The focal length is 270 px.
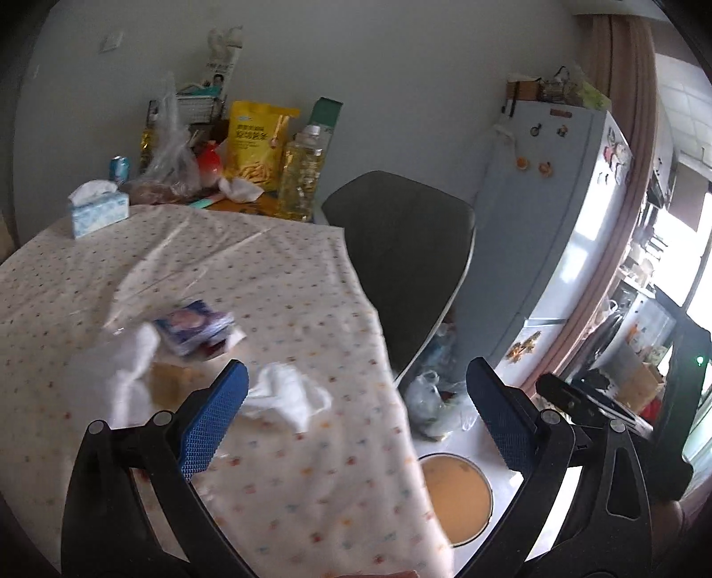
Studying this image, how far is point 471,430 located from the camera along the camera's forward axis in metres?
1.07

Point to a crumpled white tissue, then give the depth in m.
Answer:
(285,396), 0.188 m

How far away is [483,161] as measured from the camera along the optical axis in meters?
1.06

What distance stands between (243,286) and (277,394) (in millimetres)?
204

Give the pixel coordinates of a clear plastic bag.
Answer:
(171,150)

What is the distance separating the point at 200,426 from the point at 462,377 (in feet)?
4.14

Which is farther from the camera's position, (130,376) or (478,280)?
(478,280)

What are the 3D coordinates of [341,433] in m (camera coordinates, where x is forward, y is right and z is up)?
(0.207, -0.012, -0.126)

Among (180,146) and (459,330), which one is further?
(459,330)

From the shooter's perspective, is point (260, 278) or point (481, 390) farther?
point (260, 278)

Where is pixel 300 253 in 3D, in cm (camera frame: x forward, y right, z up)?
(47.9, -9.9, 5.5)

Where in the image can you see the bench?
(311, 276)

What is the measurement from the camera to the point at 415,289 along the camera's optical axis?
2.410ft

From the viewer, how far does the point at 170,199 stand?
52.2 centimetres

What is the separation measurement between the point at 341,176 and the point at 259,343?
876 millimetres

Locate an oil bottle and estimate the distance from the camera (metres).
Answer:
[303, 173], 0.571 metres

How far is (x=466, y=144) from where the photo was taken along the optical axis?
3.324 feet

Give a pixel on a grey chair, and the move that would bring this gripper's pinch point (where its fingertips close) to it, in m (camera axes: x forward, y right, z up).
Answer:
(400, 262), offset (0.654, 0.130, 0.098)

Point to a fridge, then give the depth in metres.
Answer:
[546, 213], 0.796 metres

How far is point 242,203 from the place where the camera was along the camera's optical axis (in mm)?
662

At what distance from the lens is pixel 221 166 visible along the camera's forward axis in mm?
685

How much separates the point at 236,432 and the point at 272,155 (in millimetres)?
780

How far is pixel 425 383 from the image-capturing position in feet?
3.17
